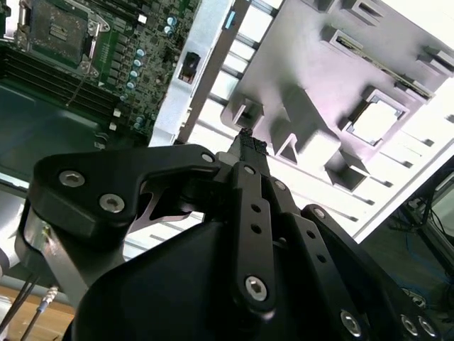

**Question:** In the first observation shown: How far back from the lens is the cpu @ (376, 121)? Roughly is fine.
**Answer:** 352 mm

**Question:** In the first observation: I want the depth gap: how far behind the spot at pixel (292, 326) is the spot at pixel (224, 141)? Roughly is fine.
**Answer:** 334 mm

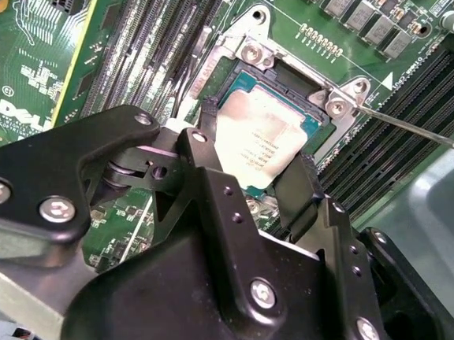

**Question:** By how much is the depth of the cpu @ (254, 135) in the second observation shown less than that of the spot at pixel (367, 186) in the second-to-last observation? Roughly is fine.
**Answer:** 288 mm

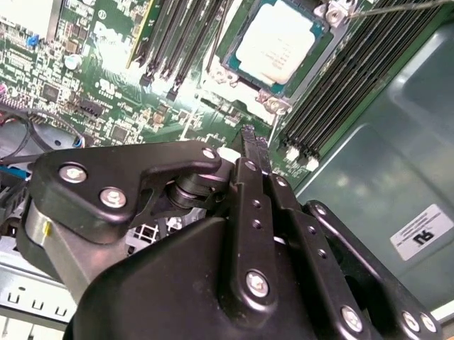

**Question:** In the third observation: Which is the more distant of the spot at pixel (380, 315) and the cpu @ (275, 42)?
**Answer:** The cpu @ (275, 42)

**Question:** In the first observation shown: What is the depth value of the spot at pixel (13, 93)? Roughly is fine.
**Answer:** 342 mm

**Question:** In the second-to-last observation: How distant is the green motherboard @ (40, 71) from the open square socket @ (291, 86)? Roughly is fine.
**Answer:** 114 mm

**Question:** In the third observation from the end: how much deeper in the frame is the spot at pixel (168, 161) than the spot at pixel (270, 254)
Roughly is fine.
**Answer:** 24 mm

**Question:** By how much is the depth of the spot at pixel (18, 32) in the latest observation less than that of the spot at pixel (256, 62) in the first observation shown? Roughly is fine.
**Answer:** 146 mm

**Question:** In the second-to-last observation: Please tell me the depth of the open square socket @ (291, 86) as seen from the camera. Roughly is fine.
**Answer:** 142 mm

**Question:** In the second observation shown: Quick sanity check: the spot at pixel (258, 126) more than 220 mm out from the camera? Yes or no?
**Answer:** No

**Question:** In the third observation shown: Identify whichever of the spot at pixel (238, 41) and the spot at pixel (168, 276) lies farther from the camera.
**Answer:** The spot at pixel (238, 41)

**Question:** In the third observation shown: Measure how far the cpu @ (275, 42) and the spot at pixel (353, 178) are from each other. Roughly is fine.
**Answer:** 111 mm

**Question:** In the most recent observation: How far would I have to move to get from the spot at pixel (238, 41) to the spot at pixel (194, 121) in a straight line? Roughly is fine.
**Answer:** 71 mm

